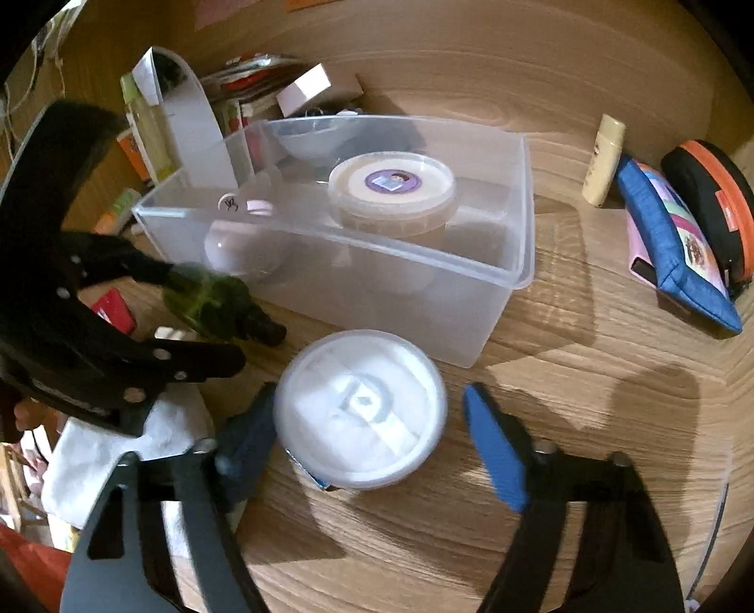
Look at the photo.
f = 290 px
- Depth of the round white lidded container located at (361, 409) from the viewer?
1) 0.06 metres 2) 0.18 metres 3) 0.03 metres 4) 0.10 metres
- 4)
